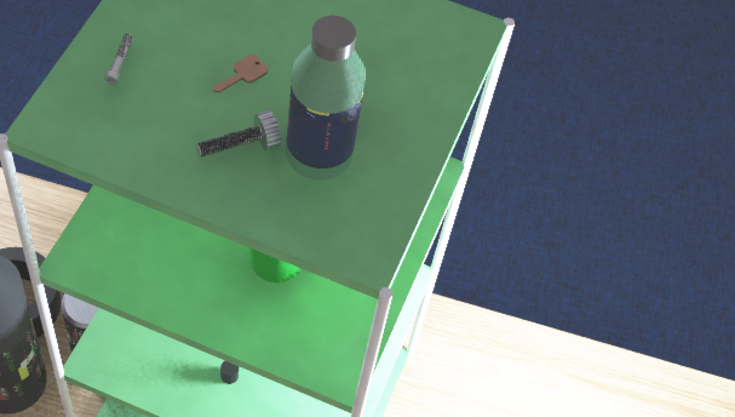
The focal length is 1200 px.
**Question:** In this picture, how far from the camera is the bolt @ [118, 62]?
**Answer:** 0.95 metres.

**Question:** What's the distance from my viewpoint to point [303, 293]?
**Answer:** 1.09 metres.

**Question:** How far does the camera sit from point [7, 365]?
**Answer:** 1.34 metres.

**Question:** Please determine whether point [692, 303] is closer to the camera than point [38, 329].
**Answer:** Nope.

**Question:** Tell me the distance between the camera and point [303, 329].
**Answer:** 1.07 metres.

**Question:** How much distance separates the camera from point [47, 359]?
**Answer:** 1.48 metres.

**Question:** Give the 3D distance separating the bolt @ [118, 62] and point [303, 329].
**Answer:** 0.29 metres.

